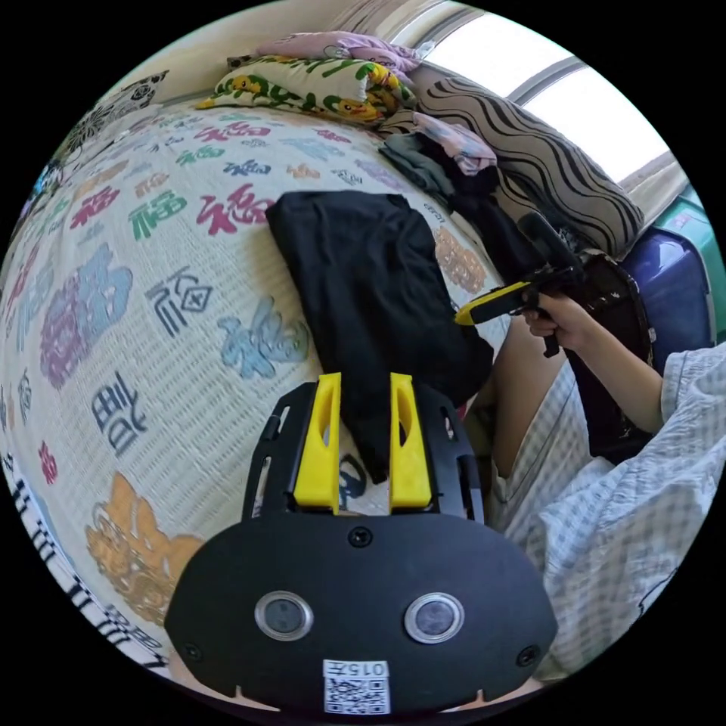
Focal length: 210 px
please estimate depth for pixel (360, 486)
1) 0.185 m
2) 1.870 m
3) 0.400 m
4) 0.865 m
1
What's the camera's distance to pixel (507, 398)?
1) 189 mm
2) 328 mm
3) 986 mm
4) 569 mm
2
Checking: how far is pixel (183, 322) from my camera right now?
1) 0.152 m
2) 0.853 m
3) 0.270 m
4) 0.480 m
1
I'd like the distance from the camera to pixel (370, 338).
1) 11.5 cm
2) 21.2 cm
2
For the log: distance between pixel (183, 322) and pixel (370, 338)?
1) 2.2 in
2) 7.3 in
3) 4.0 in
2
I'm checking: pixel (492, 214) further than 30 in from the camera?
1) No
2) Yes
1
